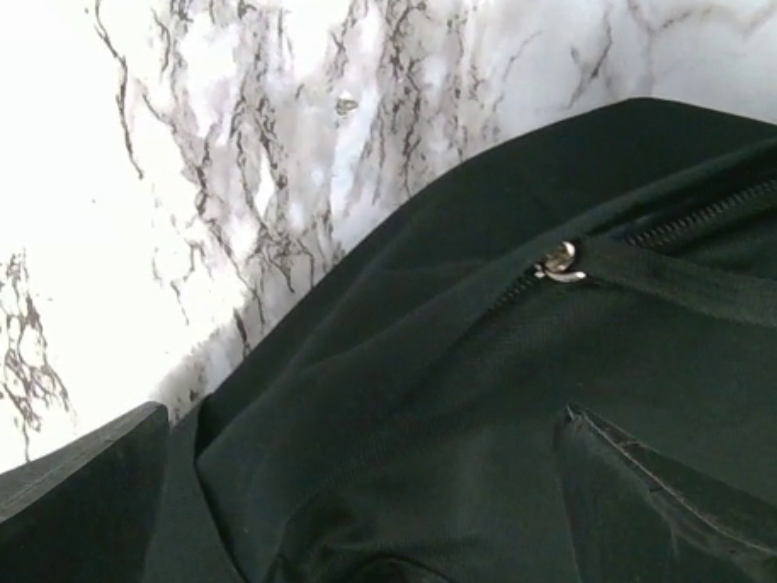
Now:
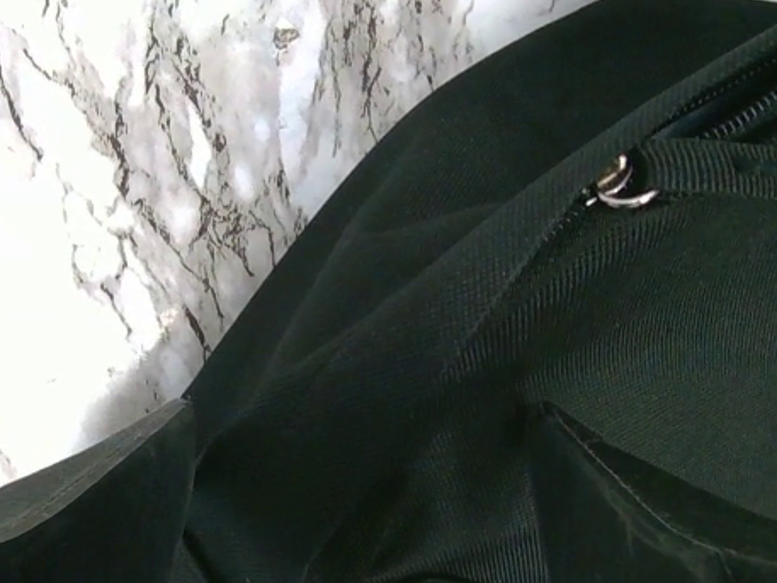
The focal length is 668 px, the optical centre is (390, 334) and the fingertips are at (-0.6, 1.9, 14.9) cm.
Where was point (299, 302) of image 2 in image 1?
[323, 317]
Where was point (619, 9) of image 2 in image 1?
[623, 115]
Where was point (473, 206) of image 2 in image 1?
[469, 260]
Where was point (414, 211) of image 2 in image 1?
[424, 257]
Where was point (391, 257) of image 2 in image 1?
[400, 292]
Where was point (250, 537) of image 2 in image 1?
[255, 490]
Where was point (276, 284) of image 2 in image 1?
[306, 305]
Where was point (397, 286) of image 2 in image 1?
[385, 325]
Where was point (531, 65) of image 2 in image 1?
[541, 151]
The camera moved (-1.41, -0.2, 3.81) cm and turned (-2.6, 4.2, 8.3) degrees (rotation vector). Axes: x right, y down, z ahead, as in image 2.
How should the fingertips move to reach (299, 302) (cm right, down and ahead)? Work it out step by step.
Same point in image 1: (323, 317)
Lens distortion: small
Corrected for the turn = (323, 317) rotated by (2.6, -4.2, -8.3) degrees = (269, 300)
Parallax in x = 269 - 299 = -30 px
Pixels from centre = 269 - 390 = -121 px
Depth = (focal length · move right - pixels from centre · move ahead) / parallax = (668 · (-1.41) - (-121) · 3.81) / (-30) = (-941.88 - (-461.01)) / (-30) = -480.87 / (-30) = 16.0 cm
Right of the camera = (x - centre x) · depth / focal length = (299 - 390) · 16.0 / 668 = -2.2 cm
Down from the camera = (y - centre y) · depth / focal length = (302 - 334) · 16.0 / 668 = -0.8 cm
From the fingertips = (right, down, depth) - fingertips = (-2.2, -0.8, 16.0) - (-0.6, 1.9, 14.9) = (-1.6, -2.7, 1.1) cm
Between the fingers? no
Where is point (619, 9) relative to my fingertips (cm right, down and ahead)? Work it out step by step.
Same point in image 1: (623, 115)
Lens distortion: small
Corrected for the turn = (623, 115) rotated by (2.6, -4.2, -8.3) degrees = (537, 58)
Parallax in x = 537 - 619 = -82 px
Pixels from centre = 537 - 390 = 147 px
Depth = (focal length · move right - pixels from centre · move ahead) / parallax = (668 · (-1.41) - 147 · 3.81) / (-82) = (-941.88 - 560.07) / (-82) = -1501.95 / (-82) = 18.3 cm
Right of the camera ≈ 6.4 cm
Down from the camera ≈ -9.0 cm
From the fingertips = (right, down, depth) - fingertips = (6.4, -9.0, 18.3) - (-0.6, 1.9, 14.9) = (7.0, -10.9, 3.4) cm
Between the fingers? no
